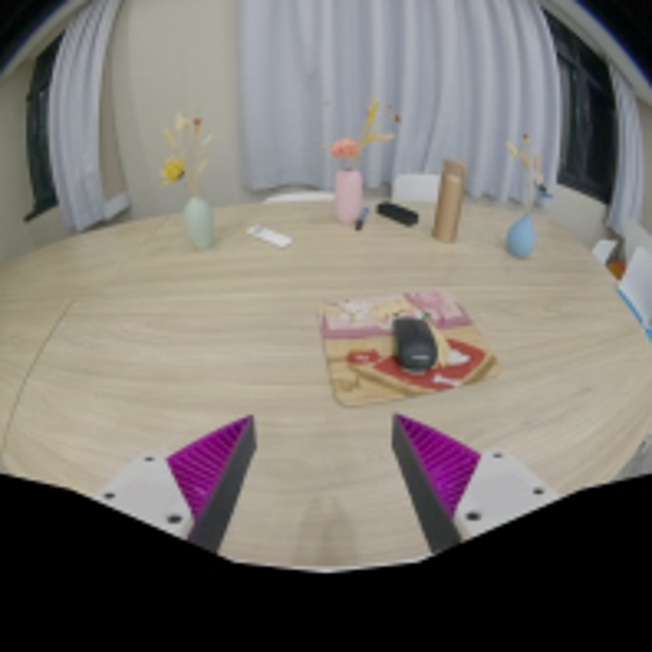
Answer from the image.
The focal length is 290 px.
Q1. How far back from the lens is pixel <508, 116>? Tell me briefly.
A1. Around 87.3 cm.

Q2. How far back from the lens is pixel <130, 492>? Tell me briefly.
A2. Around 6.8 cm.

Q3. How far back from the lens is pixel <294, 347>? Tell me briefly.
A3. Around 42.2 cm.

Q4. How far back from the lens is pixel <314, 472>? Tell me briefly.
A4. Around 28.7 cm.

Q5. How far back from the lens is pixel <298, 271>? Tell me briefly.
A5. Around 56.9 cm.

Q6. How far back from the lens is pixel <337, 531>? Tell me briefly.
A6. Around 23.6 cm.

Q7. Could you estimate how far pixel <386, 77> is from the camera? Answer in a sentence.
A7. That's 84.2 cm.

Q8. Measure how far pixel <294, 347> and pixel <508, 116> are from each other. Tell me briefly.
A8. 145.6 cm or so.

